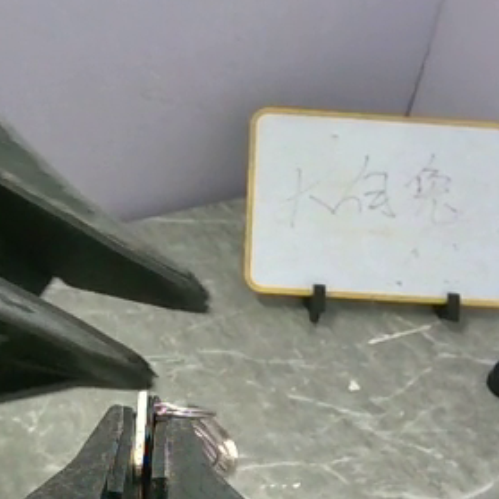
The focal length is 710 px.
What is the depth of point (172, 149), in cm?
85.3
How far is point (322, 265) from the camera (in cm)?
76.6
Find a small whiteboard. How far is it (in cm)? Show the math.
Pixel: (367, 206)
Edge pixels: (378, 299), (389, 117)
Apparent size = sqrt((389 - 378)**2 + (299 - 117)**2) = 182 px
Real size ~ 21.0 cm
Depth = focal length * real size / apparent size = 710 * 21.0 / 182 = 81.9 cm
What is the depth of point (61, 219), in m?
0.186
